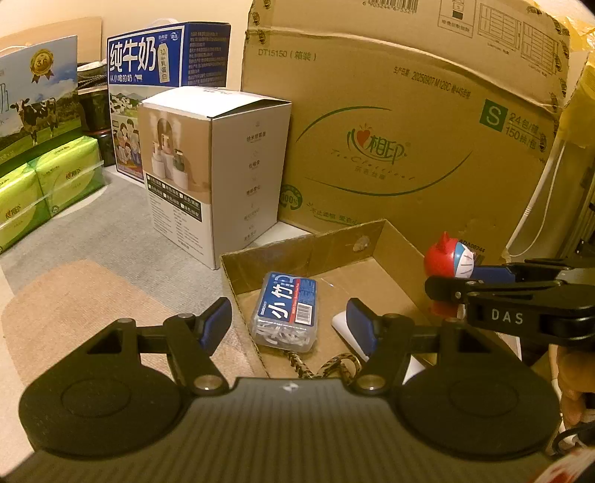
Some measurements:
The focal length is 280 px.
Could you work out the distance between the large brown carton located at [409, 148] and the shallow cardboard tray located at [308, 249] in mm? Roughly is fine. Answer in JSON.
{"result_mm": 159}
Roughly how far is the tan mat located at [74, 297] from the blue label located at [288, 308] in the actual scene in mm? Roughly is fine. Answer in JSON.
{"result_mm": 250}
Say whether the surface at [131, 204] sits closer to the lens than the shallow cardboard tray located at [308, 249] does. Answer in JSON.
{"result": false}
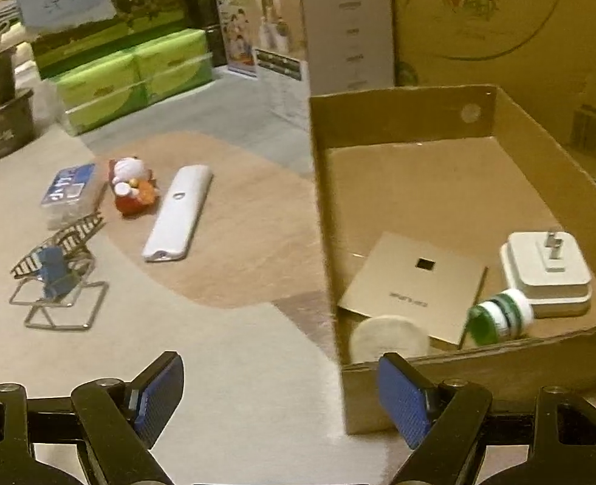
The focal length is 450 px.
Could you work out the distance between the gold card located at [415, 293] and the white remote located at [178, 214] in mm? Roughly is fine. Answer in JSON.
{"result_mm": 222}
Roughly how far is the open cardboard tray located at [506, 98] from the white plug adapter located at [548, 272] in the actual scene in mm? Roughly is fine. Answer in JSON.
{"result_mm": 230}
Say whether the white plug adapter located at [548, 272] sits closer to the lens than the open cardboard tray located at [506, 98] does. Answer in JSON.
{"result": true}
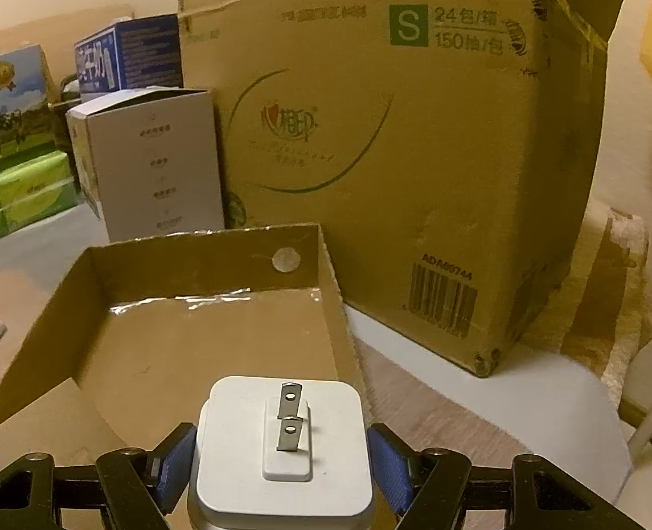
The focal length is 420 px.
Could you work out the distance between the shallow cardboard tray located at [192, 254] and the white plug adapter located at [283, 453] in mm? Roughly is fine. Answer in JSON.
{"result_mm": 279}
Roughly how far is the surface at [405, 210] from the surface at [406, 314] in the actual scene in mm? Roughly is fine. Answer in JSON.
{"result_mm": 85}
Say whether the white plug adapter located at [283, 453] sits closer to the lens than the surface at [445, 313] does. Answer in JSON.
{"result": true}
